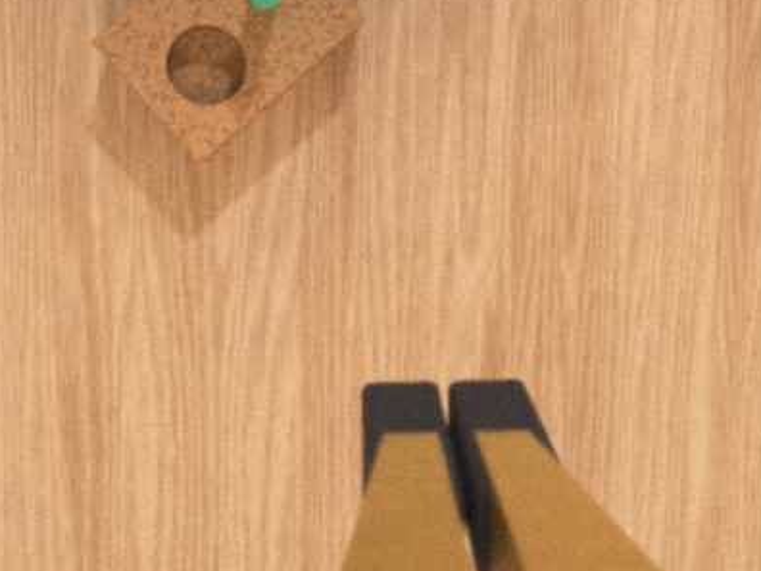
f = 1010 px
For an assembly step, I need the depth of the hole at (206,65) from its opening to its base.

approximately 0.5 inches

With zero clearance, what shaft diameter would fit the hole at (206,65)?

approximately 0.9 inches

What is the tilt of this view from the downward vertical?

approximately 11 deg

